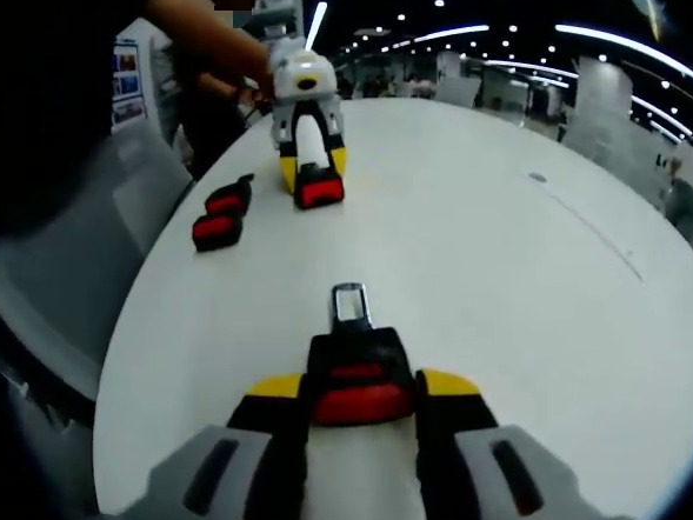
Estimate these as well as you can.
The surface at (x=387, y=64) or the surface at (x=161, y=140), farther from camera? Farther: the surface at (x=387, y=64)
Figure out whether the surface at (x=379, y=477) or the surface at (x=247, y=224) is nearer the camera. Looks like the surface at (x=379, y=477).
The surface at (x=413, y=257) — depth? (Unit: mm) The surface at (x=413, y=257) sits about 199 mm away.
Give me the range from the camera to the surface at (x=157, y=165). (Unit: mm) The surface at (x=157, y=165) sits about 327 mm away.
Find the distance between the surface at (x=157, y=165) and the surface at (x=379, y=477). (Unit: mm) That's roughly 513 mm.
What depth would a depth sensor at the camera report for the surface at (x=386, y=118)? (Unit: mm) Maybe 719 mm.
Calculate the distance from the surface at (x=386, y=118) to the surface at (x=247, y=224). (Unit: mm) Around 671 mm.
